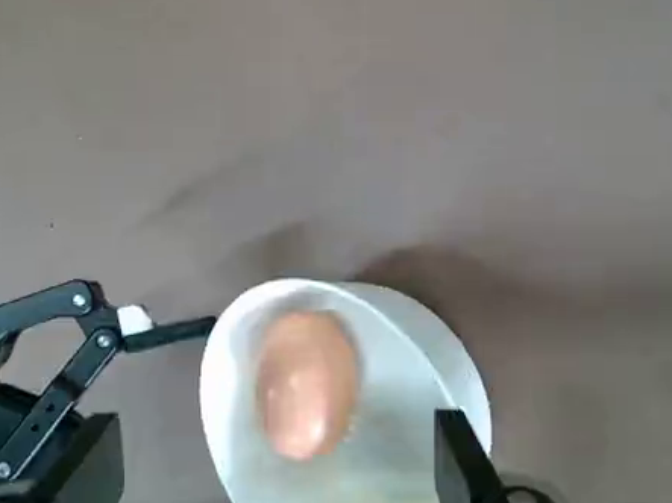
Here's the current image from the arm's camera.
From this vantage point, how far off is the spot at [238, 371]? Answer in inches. Roughly 8.9 in
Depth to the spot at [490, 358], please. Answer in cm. Roughly 21.4 cm
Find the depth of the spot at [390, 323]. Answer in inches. Roughly 7.5 in
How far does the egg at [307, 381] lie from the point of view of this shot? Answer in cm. Roughly 21.2 cm
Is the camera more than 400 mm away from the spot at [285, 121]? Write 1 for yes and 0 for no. 0
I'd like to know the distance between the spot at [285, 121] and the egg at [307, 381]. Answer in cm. Roughly 11.3 cm
